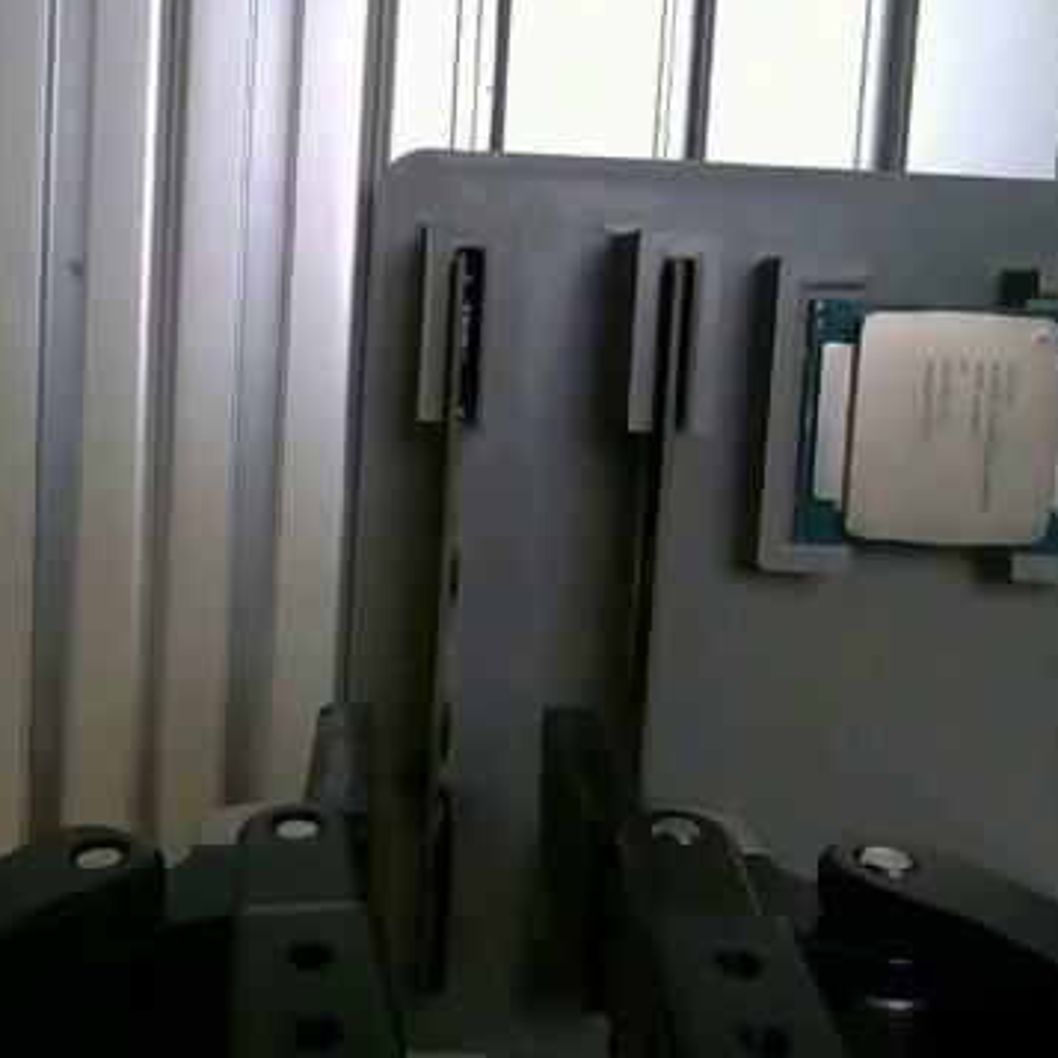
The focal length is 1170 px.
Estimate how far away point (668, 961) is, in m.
0.083
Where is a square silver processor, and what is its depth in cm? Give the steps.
Position in the image: (955, 410)
Edges: (947, 542), (965, 312)
Size in pixels = sqrt((965 - 947)^2 + (542 - 312)^2) = 231 px
Physical size ≈ 4.2 cm
Depth = focal length * physical size / size in pixels = 1170 * 4.2 / 231 = 21.3 cm
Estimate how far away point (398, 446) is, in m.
0.228
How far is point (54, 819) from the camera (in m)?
0.237
